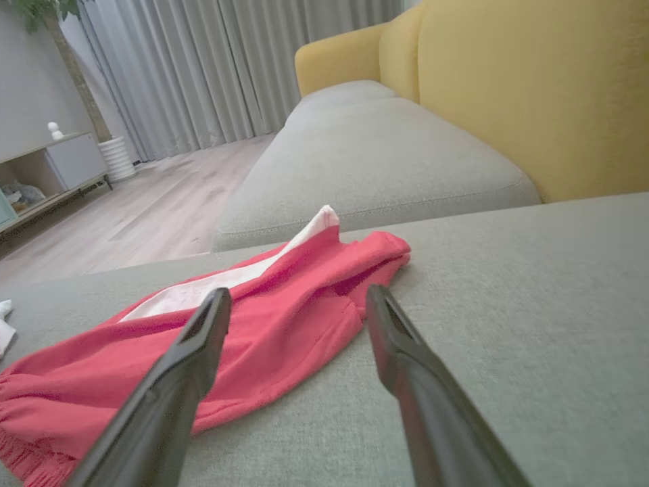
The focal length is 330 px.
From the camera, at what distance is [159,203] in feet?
6.777

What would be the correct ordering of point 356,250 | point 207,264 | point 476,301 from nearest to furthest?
point 476,301 < point 356,250 < point 207,264

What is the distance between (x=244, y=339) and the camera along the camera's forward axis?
7.97 inches

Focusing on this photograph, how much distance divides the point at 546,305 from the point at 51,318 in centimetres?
45.1

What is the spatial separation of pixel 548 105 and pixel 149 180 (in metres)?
2.931

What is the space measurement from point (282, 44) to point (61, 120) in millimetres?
2089

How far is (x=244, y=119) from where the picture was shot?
353.7 centimetres

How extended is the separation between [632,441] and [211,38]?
12.700ft

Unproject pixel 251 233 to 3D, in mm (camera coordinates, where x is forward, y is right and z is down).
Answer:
(565, -124, -16)

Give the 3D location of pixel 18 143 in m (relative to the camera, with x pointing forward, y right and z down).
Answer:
(2.289, -2.270, -0.754)

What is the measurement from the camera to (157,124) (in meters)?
3.545

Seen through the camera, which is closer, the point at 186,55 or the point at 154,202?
the point at 154,202

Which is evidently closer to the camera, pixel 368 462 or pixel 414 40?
pixel 368 462

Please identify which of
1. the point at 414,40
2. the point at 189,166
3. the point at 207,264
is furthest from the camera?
the point at 189,166

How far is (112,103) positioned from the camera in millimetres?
3401

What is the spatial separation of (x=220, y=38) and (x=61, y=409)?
3.758m

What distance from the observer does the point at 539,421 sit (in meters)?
0.158

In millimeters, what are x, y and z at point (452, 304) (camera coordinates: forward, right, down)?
(236, 88, 43)

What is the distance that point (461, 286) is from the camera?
0.829ft

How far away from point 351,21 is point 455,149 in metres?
3.108

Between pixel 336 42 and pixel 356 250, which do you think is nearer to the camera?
pixel 356 250

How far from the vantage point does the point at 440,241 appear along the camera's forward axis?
32.4 cm

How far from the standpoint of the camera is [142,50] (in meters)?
3.238
